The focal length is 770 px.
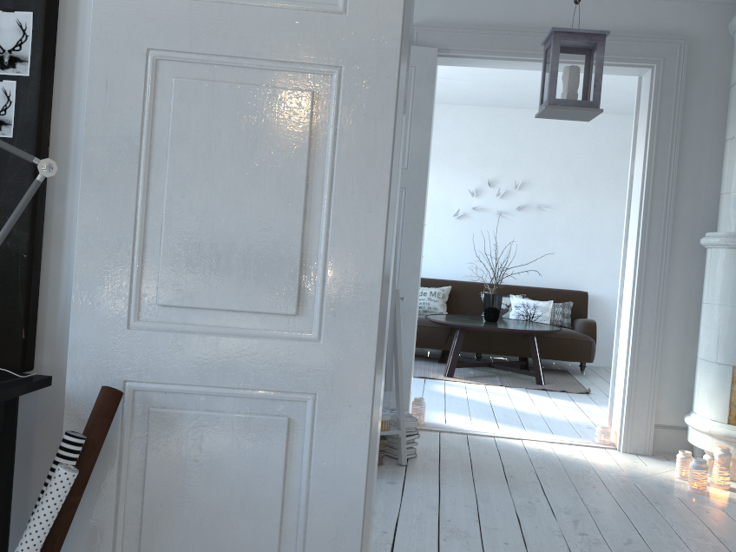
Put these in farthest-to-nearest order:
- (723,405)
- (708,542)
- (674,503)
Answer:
(723,405) > (674,503) > (708,542)

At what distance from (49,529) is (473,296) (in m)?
7.22

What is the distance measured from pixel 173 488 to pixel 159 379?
24 centimetres

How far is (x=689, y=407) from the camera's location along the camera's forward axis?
183 inches

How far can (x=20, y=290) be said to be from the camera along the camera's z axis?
179cm

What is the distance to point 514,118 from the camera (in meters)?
8.61

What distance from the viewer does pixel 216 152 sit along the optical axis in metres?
1.66

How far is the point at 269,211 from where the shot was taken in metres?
1.67

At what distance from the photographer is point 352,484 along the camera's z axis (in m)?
1.71

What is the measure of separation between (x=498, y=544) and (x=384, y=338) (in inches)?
55.6

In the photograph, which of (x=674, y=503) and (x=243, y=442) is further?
(x=674, y=503)

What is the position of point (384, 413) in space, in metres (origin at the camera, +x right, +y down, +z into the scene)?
(0.09, 0.72, 4.02)

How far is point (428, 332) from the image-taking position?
7783 mm

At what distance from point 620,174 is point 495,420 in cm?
431

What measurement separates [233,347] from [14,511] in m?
0.73

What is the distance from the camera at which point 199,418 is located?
168cm

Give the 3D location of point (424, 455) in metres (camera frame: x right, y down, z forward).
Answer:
(0.31, 0.98, 4.22)

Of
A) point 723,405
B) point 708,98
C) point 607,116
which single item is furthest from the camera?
point 607,116

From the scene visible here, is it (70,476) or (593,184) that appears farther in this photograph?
(593,184)

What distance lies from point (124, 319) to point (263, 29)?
2.29 feet

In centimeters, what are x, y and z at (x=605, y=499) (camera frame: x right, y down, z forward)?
(113, 106, 367)

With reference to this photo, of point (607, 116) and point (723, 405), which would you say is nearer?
point (723, 405)

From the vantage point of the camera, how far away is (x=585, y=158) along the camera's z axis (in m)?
8.55
